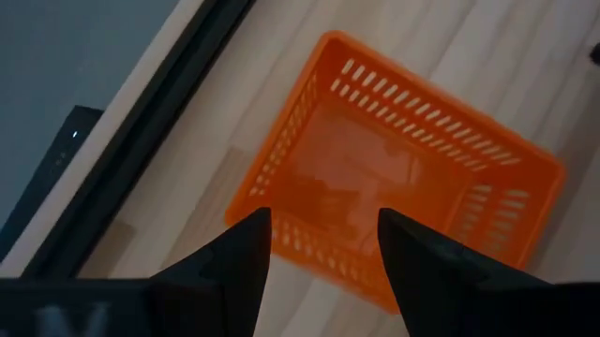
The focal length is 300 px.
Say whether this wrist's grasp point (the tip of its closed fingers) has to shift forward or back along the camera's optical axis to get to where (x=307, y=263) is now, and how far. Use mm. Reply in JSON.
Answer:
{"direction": "forward", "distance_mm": 38}

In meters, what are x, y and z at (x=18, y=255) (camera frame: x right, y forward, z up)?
(-0.158, 0.167, -0.046)

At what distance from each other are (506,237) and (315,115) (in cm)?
13.5

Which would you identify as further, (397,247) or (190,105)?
(190,105)

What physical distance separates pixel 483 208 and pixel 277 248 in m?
0.142

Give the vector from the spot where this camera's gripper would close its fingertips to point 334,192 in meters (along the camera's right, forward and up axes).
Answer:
(0.011, 0.092, 0.005)

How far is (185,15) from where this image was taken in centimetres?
18.0

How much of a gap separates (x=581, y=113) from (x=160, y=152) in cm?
30.2

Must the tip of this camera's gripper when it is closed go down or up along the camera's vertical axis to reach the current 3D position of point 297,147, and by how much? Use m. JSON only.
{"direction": "up", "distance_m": 0.035}

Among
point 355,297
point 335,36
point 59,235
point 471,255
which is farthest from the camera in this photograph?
point 355,297

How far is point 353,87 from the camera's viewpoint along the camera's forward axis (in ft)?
0.592

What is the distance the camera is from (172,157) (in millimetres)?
191

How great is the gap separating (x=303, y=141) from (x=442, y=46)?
0.121 meters

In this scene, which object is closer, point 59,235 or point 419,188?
point 59,235

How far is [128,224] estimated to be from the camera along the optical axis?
7.35 inches

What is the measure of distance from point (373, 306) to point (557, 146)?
0.179m

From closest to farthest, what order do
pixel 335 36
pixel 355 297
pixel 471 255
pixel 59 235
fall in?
pixel 471 255 < pixel 335 36 < pixel 59 235 < pixel 355 297

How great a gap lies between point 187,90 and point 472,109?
6.34 inches

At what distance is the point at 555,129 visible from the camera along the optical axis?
0.222 m

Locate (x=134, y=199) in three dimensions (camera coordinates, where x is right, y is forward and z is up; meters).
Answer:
(-0.104, 0.188, -0.018)

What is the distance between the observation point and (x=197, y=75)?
184 millimetres

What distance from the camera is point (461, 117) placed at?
0.161m

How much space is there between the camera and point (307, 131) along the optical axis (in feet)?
0.657

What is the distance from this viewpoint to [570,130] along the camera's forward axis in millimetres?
224

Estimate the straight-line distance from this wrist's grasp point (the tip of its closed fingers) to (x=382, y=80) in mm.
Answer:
94

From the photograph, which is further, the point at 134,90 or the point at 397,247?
the point at 134,90

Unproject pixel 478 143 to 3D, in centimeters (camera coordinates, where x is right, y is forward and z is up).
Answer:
(10.3, 17.6, 1.6)
